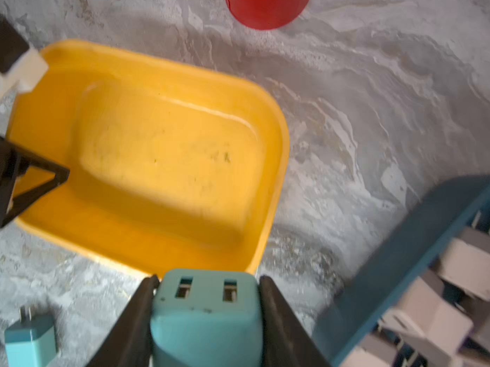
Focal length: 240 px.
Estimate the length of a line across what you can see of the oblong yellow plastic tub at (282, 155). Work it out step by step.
True span ≈ 24.6 cm
Edges: (7, 131), (279, 197)
Apparent span = √((279 − 7)² + (197 − 131)²) = 280 px
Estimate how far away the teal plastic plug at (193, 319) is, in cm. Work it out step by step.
True span ≈ 3.5 cm
Edges: (150, 319), (262, 319)
Apparent span = 262 − 150 = 112 px
Depth = focal length × true span ÷ apparent span = 240 × 3.5 ÷ 112 = 7.5 cm
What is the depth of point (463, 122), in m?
0.214
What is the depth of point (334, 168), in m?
0.229
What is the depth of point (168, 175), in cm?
25.4
